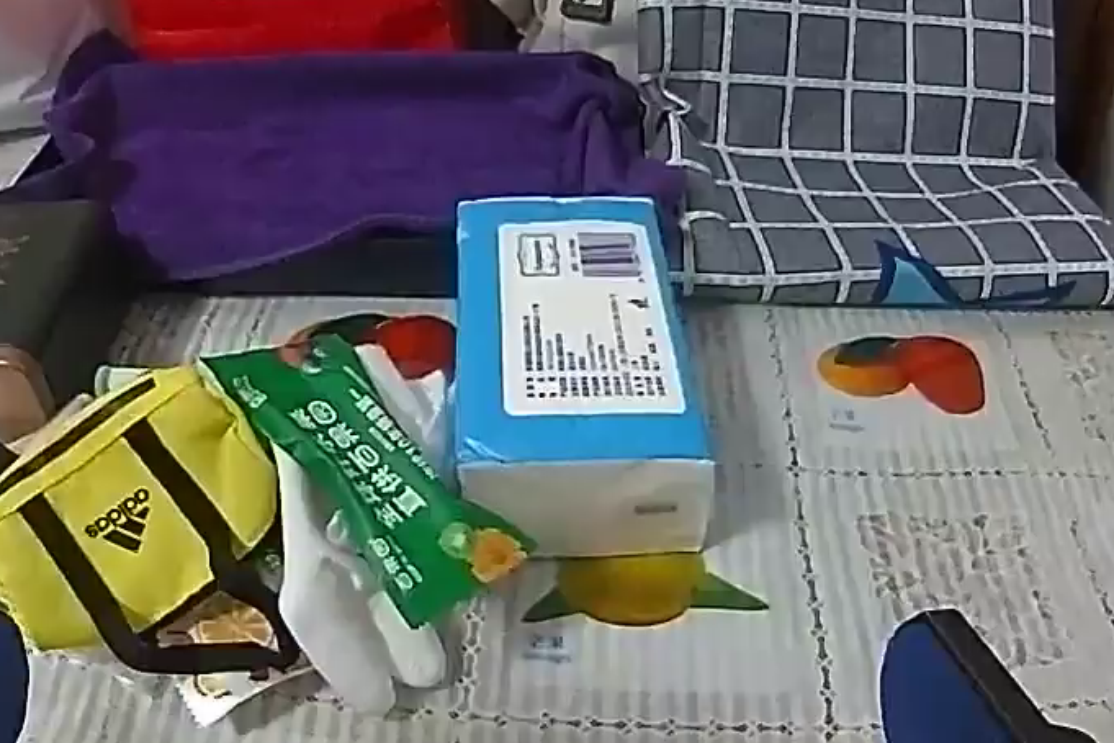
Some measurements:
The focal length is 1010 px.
Operator: If the fingers spread to 39 mm, is the blue tissue pack narrow enough for them? Write 1 for yes and 0 for no.
Robot: 0
Operator: Quick one: in the image, is the green packet right of the yellow pouch or left of it?
Robot: Right
Operator: Reply with right or left: which side of the blue tissue pack is the purple towel at (221, 166) on in the image?
Robot: Left
Operator: The purple towel at (221, 166) is where the green packet needs to go. Does it have to move closer to the camera or farther from the camera?
Robot: Farther
Operator: When the yellow pouch is moved to the purple towel at (221, 166), is the motion up or down in the image?
Robot: Up
